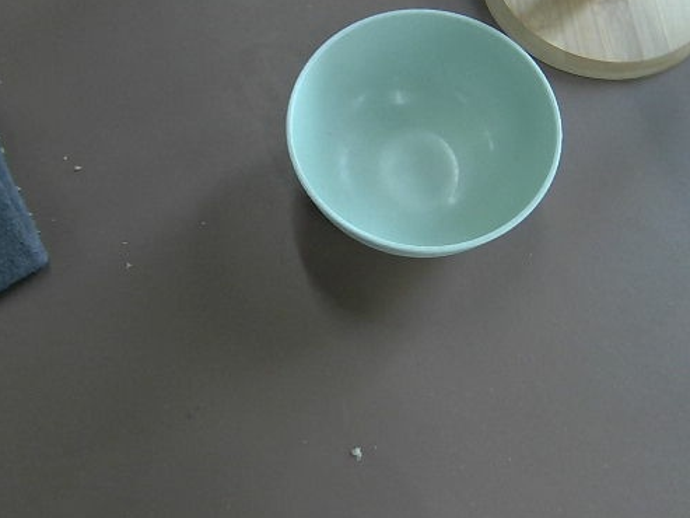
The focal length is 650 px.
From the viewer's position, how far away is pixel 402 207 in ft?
1.162

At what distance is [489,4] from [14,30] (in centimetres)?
29.5

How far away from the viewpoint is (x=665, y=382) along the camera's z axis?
0.336 meters

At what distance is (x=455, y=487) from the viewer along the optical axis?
320 millimetres

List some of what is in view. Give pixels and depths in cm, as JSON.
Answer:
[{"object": "pale green bowl", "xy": [423, 130], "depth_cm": 36.2}]

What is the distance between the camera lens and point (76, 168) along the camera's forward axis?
1.200 ft

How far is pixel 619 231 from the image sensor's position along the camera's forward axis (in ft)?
1.181

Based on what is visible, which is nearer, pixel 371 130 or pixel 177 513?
pixel 177 513

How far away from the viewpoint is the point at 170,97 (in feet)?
1.251

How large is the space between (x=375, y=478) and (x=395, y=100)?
0.200 metres

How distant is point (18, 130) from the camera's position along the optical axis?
0.374 metres

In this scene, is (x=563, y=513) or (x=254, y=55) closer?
(x=563, y=513)

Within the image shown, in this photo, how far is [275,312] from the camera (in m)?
0.344

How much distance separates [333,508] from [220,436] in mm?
66

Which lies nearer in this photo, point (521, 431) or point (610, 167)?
point (521, 431)

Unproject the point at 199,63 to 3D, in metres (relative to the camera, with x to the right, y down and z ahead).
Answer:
(-0.088, -0.119, 0.388)

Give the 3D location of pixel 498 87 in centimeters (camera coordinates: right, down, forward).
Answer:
(8.1, -9.0, 33.9)

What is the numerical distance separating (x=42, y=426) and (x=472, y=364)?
22.0cm
